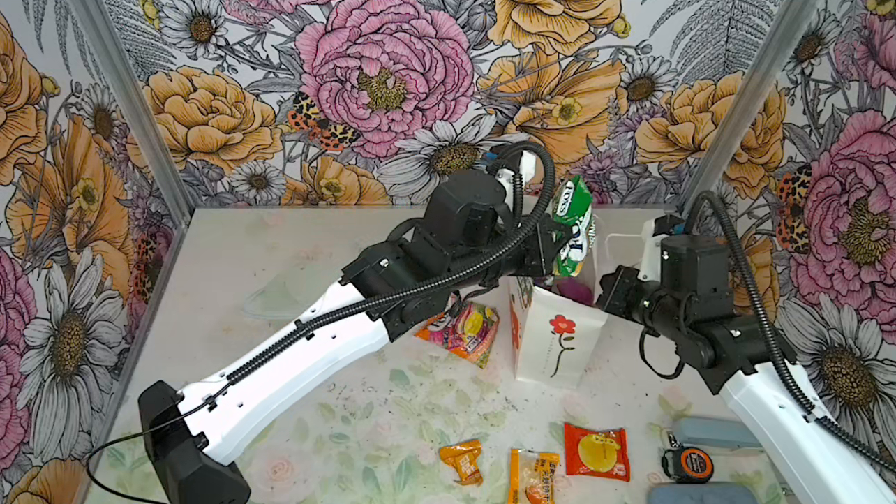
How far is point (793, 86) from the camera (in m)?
0.944
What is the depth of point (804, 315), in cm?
92.7
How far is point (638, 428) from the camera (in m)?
0.914
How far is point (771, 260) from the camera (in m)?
1.010
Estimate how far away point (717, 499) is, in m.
0.804
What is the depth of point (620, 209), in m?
1.282
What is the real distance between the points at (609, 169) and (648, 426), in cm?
57.2
